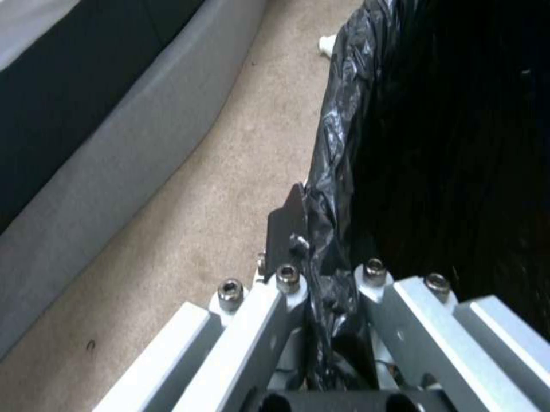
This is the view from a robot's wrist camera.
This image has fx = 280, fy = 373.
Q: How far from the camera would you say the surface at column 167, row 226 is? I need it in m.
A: About 0.600 m.
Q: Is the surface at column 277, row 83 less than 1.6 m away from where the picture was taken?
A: Yes.
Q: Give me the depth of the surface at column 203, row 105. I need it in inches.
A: About 27.2 in.
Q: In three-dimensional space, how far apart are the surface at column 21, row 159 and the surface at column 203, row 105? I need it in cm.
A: About 37.3 cm.
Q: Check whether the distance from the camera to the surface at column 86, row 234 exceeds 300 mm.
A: Yes.
